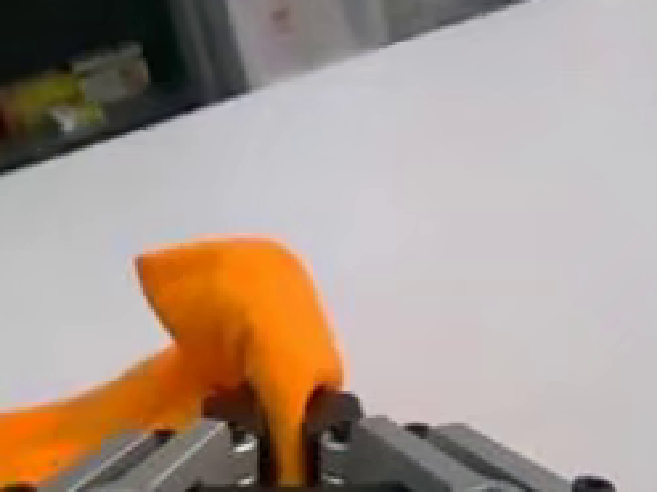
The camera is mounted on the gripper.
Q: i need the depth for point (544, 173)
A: 46.9 cm
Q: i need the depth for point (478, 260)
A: 41.2 cm
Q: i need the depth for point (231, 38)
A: 160.8 cm
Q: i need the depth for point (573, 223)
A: 42.2 cm
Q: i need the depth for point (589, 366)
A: 33.9 cm
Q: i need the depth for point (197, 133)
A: 62.0 cm
